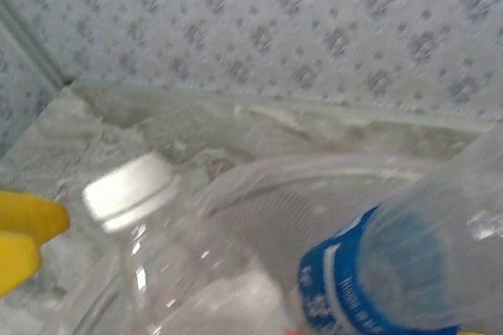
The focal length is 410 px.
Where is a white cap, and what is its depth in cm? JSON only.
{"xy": [140, 186], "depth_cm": 14.9}
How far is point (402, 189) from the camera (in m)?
0.213
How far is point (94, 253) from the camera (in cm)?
57.3
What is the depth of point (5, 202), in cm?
23.1
